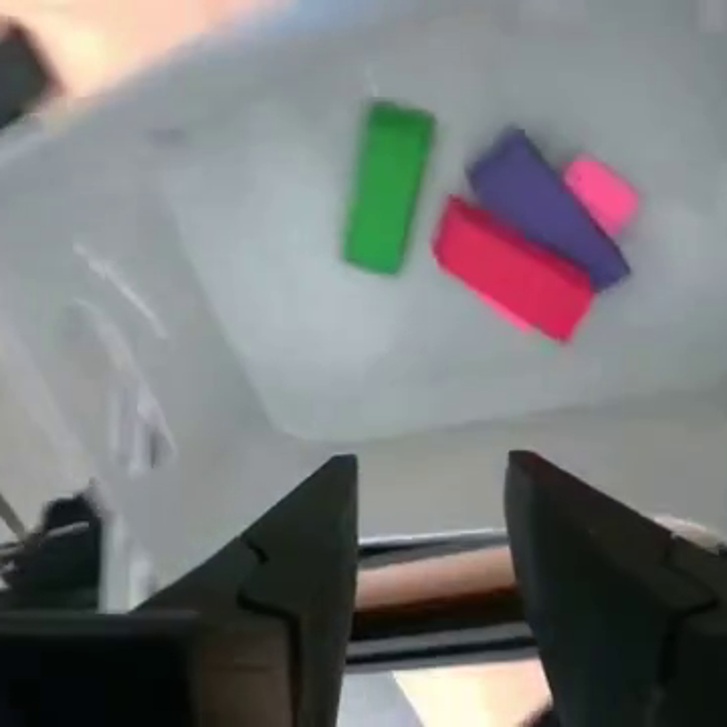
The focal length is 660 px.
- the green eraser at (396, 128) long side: 4.8 cm.
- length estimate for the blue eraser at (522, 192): 4.9 cm.
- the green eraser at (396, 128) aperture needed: 1.9 cm.
